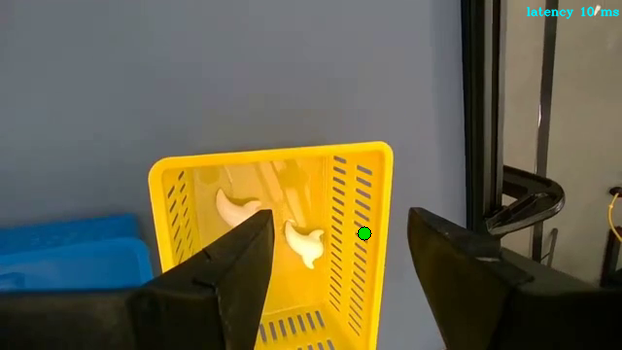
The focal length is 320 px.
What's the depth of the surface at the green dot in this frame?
~18.6 centimetres
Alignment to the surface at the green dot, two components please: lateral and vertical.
right: 2.2 centimetres, then down: 4.3 centimetres
